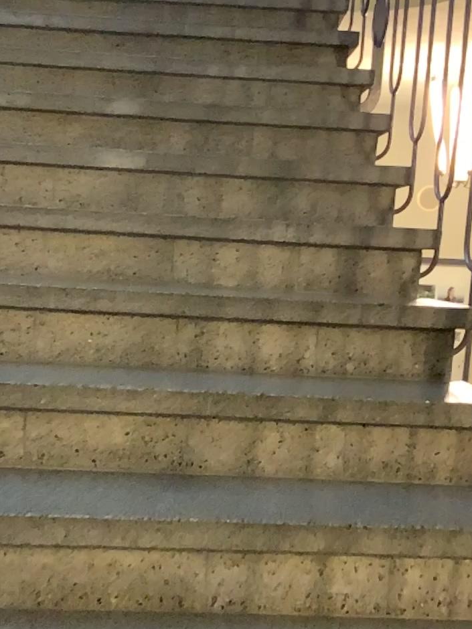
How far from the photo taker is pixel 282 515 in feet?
5.88

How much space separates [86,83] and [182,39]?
0.58 m

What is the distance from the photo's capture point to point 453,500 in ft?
6.36

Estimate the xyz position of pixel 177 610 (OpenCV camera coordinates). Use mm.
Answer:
(-95, 484, 1715)

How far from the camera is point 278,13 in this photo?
397 centimetres

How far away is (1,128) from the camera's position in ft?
9.67

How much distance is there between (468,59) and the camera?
2620 millimetres

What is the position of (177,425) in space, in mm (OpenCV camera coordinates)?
(-111, 210, 2009)

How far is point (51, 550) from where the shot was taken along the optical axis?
1.68 meters

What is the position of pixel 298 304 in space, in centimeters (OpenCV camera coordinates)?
(13, -2, 234)

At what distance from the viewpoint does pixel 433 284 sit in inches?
100

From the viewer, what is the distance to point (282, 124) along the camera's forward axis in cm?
320

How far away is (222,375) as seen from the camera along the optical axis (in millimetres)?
2226
